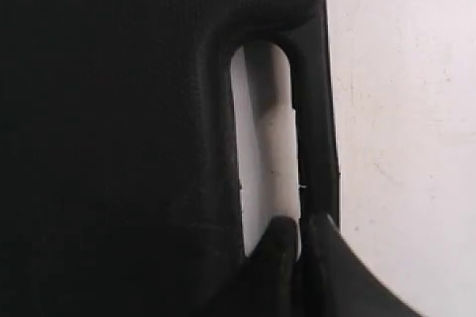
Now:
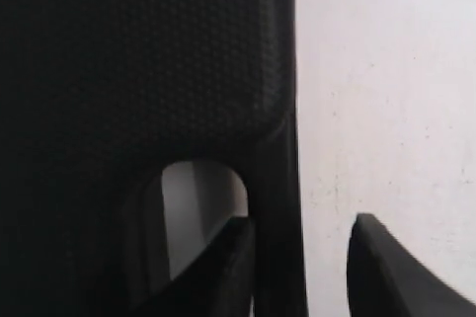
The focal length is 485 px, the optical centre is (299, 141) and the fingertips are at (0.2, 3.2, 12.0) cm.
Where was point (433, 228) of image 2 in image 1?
[424, 116]
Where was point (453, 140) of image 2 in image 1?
[437, 47]
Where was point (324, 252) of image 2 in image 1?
[345, 136]
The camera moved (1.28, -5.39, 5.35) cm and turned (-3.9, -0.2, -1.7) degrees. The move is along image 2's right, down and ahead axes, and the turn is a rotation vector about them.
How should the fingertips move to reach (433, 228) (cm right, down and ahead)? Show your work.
Same point in image 1: (424, 116)
Lens distortion: small
Corrected for the turn = (424, 116) rotated by (3.9, 0.2, 1.7) degrees = (428, 86)
Disparity in y = 86 - 228 = -142 px
Pixels from centre = 86 - 141 = -55 px
Depth = (focal length × move down - pixels from centre × move ahead) / disparity = (485 × (-5.39) - (-55) × 5.35) / (-142) = (-2614.15 - (-294.25)) / (-142) = -2319.9 / (-142) = 16.3 cm
Right of the camera = (x - centre x) × depth / focal length = (433 - 299) × 16.3 / 485 = 4.5 cm
Down from the camera = (y - centre y) × depth / focal length = (228 - 141) × 16.3 / 485 = 2.9 cm
From the fingertips = (right, down, depth) - fingertips = (4.5, 2.9, 16.3) - (0.2, 3.2, 12.0) = (4.3, -0.3, 4.3) cm
Between the fingers? no
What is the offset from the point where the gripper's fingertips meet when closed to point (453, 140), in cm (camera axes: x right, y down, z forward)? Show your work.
Same point in image 1: (437, 47)
Lens distortion: small
Corrected for the turn = (437, 47) rotated by (3.9, 0.2, 1.7) degrees = (444, 16)
Disparity in y = 16 - 140 = -124 px
Pixels from centre = 16 - 141 = -125 px
Depth = (focal length × move down - pixels from centre × move ahead) / disparity = (485 × (-5.39) - (-125) × 5.35) / (-124) = (-2614.15 - (-668.75)) / (-124) = -1945.4 / (-124) = 15.7 cm
Right of the camera = (x - centre x) × depth / focal length = (453 - 299) × 15.7 / 485 = 5.0 cm
Down from the camera = (y - centre y) × depth / focal length = (140 - 141) × 15.7 / 485 = 0.0 cm
From the fingertips = (right, down, depth) - fingertips = (5.0, 0.0, 15.7) - (0.2, 3.2, 12.0) = (4.8, -3.2, 3.7) cm
Between the fingers? no
